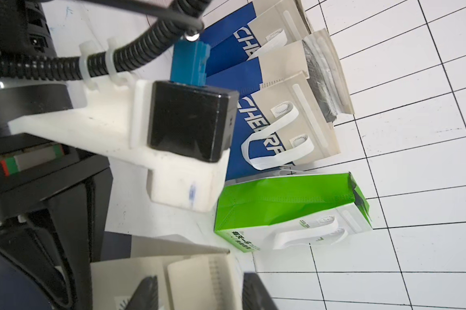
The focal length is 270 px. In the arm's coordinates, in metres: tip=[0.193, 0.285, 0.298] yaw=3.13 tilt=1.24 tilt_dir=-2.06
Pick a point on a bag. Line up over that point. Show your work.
Bag: pixel (275, 213)
Going straight down, the gripper lands at: (47, 294)
Gap right in the picture ≈ 0.393 m
Gap up in the picture ≈ 0.134 m
Picture right, in the arm's axes = (cos(yaw), sin(yaw)) = (cos(3.13), sin(3.13)) = (-1.000, 0.012)
Picture up, in the arm's axes = (-sin(yaw), cos(yaw)) = (-0.012, -1.000)
Move = gap right * picture right + gap up * picture up = 0.393 * (-1.000, 0.012) + 0.134 * (-0.012, -1.000) = (-0.395, -0.129) m
New position = tip + move = (0.193, 0.285) + (-0.395, -0.129) = (-0.202, 0.156) m
Length of the move = sqrt((-0.395)^2 + (-0.129)^2) = 0.416 m
Lined up already (within 0.02 m)? 0.416 >= 0.02, so no
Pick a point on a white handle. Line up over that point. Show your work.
White handle: pixel (289, 238)
Going straight down, the gripper lands at: (47, 294)
Gap right in the picture ≈ 0.410 m
Gap up in the picture ≈ 0.093 m
Picture right, in the arm's axes = (cos(yaw), sin(yaw)) = (cos(3.13), sin(3.13)) = (-1.000, 0.012)
Picture up, in the arm's axes = (-sin(yaw), cos(yaw)) = (-0.012, -1.000)
Move = gap right * picture right + gap up * picture up = 0.410 * (-1.000, 0.012) + 0.093 * (-0.012, -1.000) = (-0.411, -0.088) m
New position = tip + move = (0.193, 0.285) + (-0.411, -0.088) = (-0.218, 0.197) m
Length of the move = sqrt((-0.411)^2 + (-0.088)^2) = 0.420 m
Lined up already (within 0.02 m)? 0.420 >= 0.02, so no
